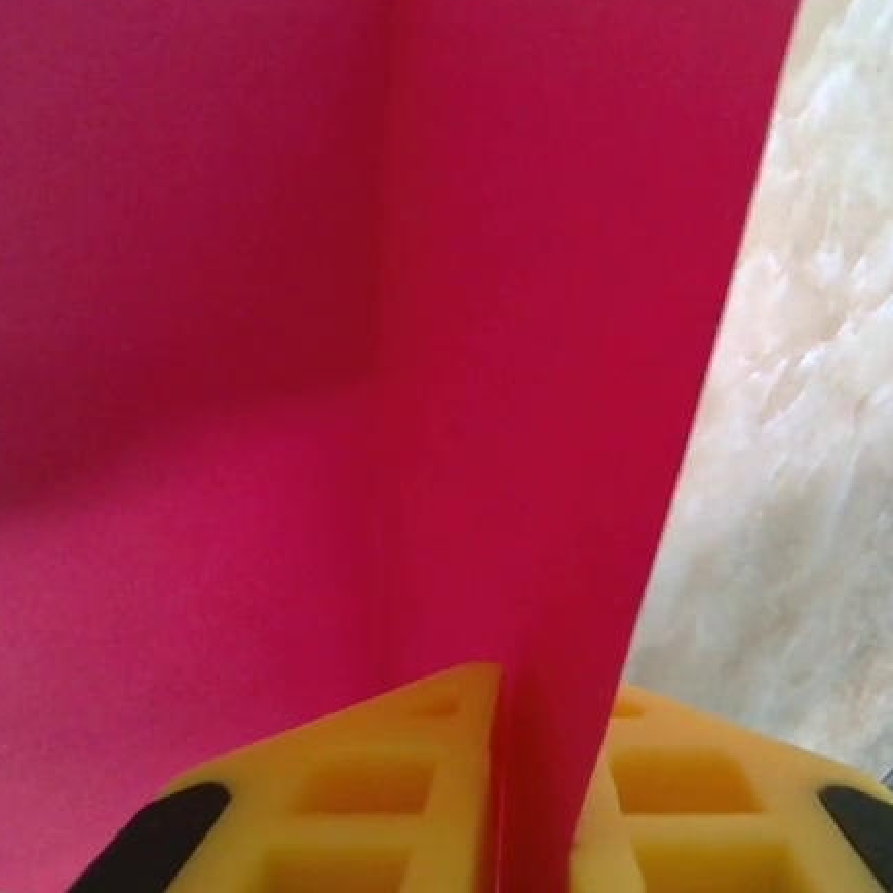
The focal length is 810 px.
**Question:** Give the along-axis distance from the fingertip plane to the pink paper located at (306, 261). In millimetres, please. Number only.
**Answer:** 51

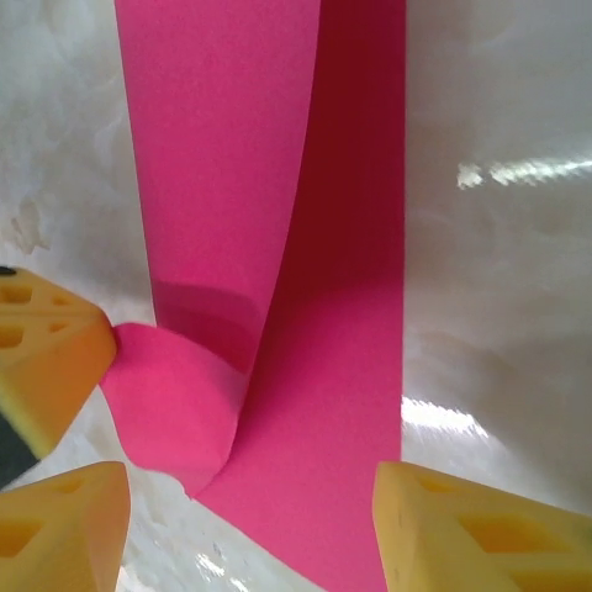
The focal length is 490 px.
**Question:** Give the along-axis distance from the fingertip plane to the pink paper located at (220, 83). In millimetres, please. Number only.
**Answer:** 69

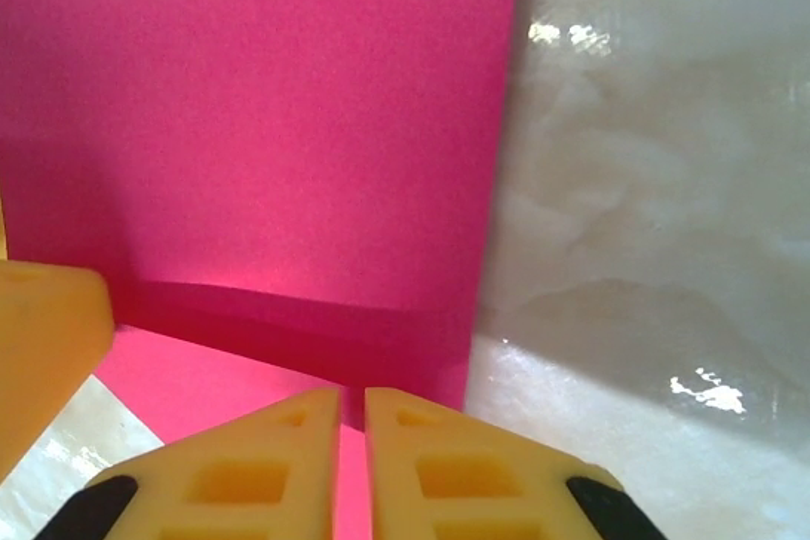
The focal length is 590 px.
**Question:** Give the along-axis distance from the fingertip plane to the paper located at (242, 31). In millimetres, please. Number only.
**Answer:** 31

